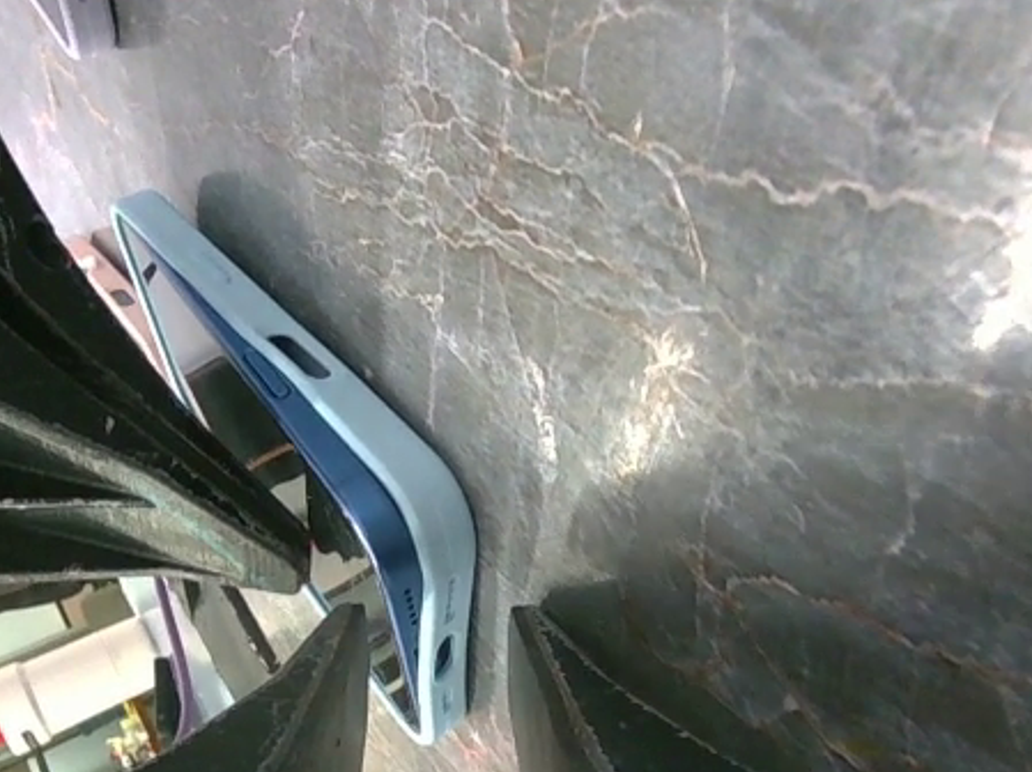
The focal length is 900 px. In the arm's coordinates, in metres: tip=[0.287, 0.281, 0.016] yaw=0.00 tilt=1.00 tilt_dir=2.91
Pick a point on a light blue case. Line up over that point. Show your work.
Light blue case: at (405, 508)
Where the gripper would land: (507, 595)
Gap right in the picture ≈ -0.014 m
Gap up in the picture ≈ 0.016 m
Picture right, in the arm's axes = (cos(yaw), sin(yaw)) = (cos(0.00), sin(0.00)) = (1.000, 0.000)
Picture up, in the arm's axes = (-sin(yaw), cos(yaw)) = (0.000, 1.000)
Move = gap right · picture right + gap up · picture up = -0.014 · (1.000, 0.000) + 0.016 · (0.000, 1.000) = (-0.014, 0.016) m
Target = tip + move = (0.287, 0.281) + (-0.014, 0.016) = (0.273, 0.297) m
Distance to move = √((-0.014)² + 0.016²) = 0.021 m
Lined up already (within 0.02 m)? 0.021 ≥ 0.02, so no
